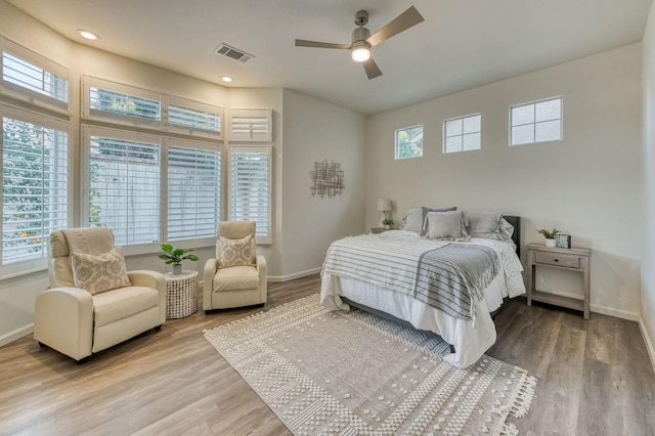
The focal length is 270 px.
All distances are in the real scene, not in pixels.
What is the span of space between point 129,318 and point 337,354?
1.91m

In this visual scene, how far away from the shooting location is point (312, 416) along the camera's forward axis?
172 centimetres

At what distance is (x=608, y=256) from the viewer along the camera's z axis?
326cm

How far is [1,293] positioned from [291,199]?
334 centimetres

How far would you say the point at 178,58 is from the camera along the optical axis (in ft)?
11.6

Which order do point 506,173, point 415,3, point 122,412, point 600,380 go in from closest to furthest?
point 122,412 → point 600,380 → point 415,3 → point 506,173

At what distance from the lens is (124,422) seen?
1.66 metres

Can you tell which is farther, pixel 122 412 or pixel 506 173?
pixel 506 173

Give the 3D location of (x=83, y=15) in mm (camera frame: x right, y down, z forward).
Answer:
(-2416, -2000, 2705)

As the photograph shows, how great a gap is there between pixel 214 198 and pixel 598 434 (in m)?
4.64

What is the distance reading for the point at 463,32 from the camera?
289 centimetres

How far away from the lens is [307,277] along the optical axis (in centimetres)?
478

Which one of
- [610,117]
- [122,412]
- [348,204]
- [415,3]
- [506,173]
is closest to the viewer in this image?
[122,412]

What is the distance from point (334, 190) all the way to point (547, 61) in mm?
3547

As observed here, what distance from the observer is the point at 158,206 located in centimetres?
381

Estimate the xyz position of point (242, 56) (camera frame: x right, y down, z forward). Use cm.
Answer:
(-109, -205, 348)

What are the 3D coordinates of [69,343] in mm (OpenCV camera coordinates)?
(-2090, 1014, 2211)

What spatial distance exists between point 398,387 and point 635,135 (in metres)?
3.84

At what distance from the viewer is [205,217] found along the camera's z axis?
427 centimetres

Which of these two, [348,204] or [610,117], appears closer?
[610,117]

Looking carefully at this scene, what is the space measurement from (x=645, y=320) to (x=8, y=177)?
6242 mm

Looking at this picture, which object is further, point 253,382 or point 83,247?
point 83,247

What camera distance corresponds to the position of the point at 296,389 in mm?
1956
